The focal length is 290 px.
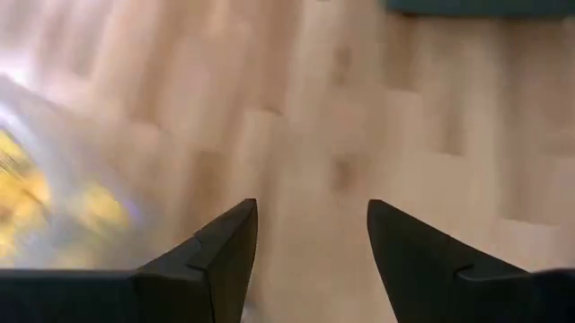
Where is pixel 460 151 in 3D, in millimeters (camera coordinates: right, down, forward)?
(165, -13, 279)

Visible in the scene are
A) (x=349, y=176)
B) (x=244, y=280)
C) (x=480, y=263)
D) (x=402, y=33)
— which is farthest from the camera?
(x=402, y=33)

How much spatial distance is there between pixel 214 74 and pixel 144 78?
7.6 centimetres

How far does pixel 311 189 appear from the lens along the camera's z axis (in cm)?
27.7

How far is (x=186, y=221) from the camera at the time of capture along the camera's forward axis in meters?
0.275

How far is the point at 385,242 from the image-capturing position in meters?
0.090

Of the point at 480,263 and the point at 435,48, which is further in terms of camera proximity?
the point at 435,48

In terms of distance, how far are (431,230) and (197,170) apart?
243mm

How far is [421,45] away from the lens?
0.998ft

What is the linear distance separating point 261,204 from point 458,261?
0.223 m

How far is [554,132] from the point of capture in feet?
0.915

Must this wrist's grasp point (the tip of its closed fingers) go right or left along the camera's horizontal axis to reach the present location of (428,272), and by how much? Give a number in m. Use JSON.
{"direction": "right", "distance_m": 0.023}

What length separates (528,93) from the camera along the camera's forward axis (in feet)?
0.944

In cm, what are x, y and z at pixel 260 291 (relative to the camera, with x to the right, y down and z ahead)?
(-2.5, 11.4, 26.0)

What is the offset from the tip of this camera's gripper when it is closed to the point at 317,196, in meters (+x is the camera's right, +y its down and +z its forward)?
(0.017, 0.011, 0.166)

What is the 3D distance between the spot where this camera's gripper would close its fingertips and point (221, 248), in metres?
0.050

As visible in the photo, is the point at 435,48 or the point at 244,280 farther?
the point at 435,48

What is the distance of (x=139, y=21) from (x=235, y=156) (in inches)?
7.67

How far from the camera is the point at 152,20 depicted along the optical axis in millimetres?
324

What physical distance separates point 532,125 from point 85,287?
36.4cm

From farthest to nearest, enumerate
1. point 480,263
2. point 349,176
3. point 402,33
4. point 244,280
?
point 402,33 → point 349,176 → point 244,280 → point 480,263

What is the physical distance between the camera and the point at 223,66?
308 millimetres

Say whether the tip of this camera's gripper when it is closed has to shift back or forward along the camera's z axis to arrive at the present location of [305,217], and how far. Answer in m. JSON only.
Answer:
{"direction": "forward", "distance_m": 0.162}

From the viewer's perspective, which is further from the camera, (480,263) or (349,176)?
(349,176)

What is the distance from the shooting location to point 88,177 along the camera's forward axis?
0.890 ft

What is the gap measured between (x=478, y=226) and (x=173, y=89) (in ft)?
1.072

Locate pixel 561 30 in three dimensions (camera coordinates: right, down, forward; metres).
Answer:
(0.283, -0.139, 0.300)
